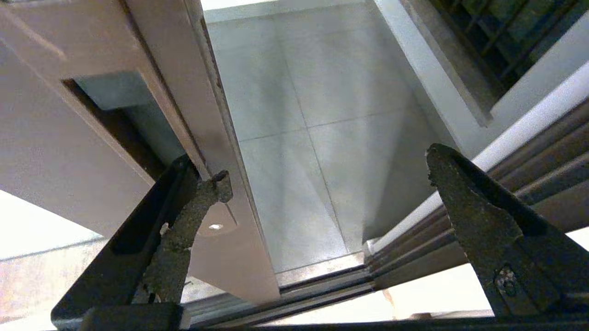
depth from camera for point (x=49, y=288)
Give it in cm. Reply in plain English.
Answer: I'd estimate 107.7 cm.
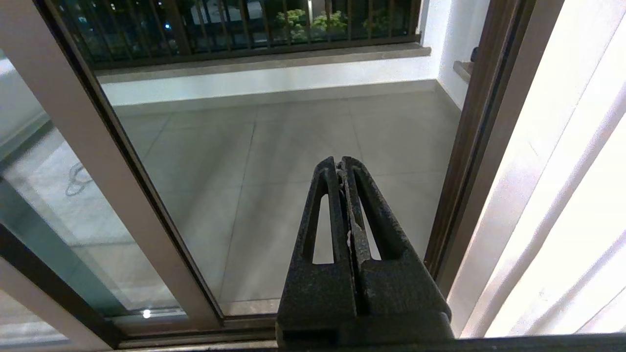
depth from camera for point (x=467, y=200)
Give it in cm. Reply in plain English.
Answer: I'd estimate 51.7 cm.
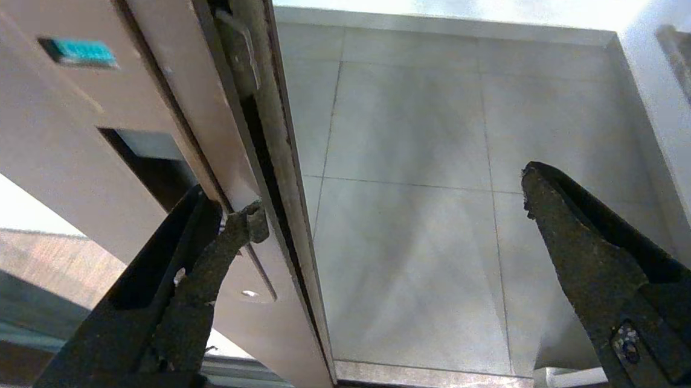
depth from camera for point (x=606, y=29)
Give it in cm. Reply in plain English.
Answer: I'd estimate 164.8 cm.
